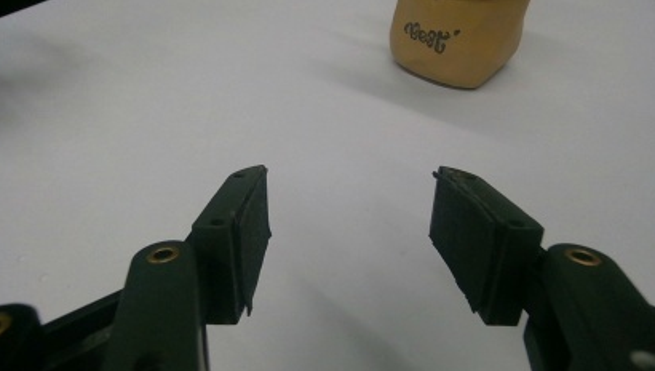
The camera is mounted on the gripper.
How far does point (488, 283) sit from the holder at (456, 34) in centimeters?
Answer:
17cm
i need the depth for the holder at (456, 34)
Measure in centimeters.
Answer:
20cm
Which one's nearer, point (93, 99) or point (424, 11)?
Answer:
point (424, 11)
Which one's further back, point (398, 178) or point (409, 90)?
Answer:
point (409, 90)
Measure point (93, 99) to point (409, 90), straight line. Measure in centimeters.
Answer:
24cm
